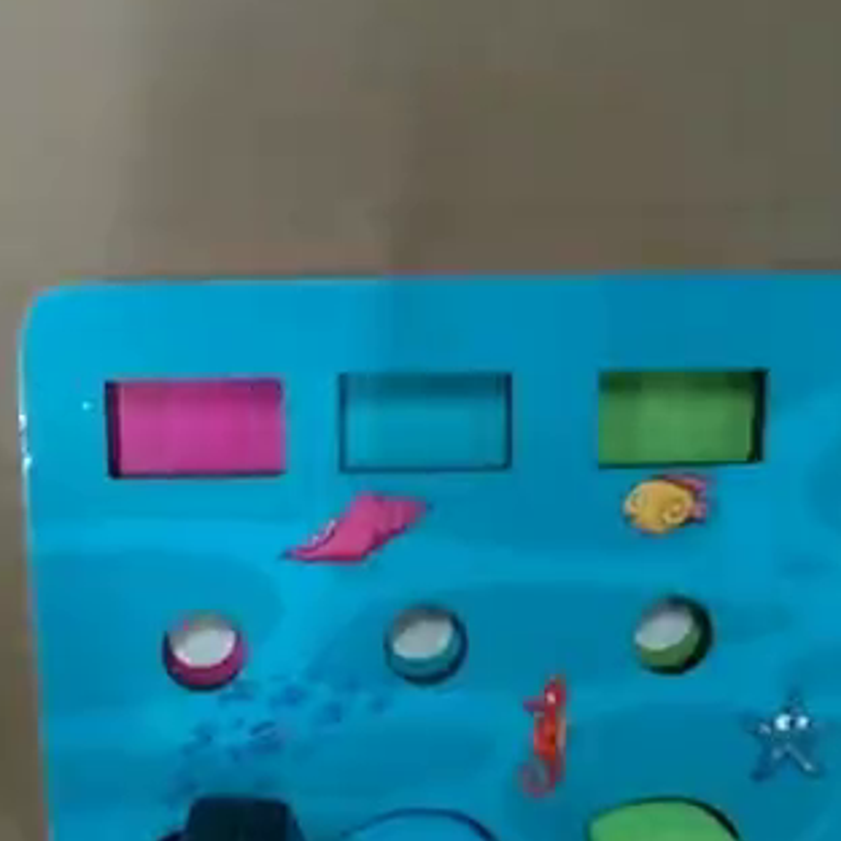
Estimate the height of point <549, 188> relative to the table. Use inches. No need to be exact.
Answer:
0 in
